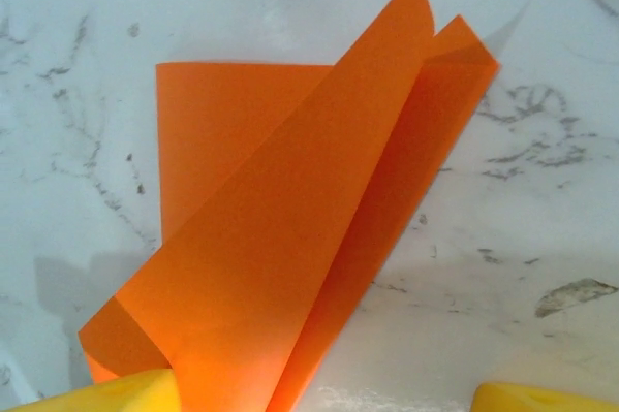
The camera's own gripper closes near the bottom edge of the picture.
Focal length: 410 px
### Estimate how much forward motion is left before the fingertips draw even with the orange paper at (300, 169). Use cm. Answer in JSON.
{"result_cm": 1.2}

### Do the fingers need to come up or go down in the wrist cam's view to aim at the orange paper at (300, 169)? Answer in JSON.
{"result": "up"}

### Give the horizontal offset in the image from the fingertips to the orange paper at (300, 169). Use cm. Answer in JSON. Count left as positive.
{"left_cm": 0.7}

